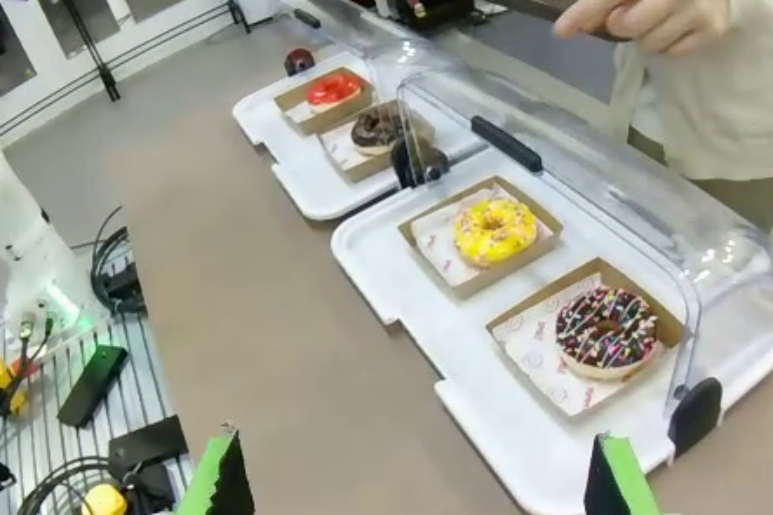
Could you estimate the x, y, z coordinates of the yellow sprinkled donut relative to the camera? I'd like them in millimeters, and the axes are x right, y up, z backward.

[119, 59, -706]

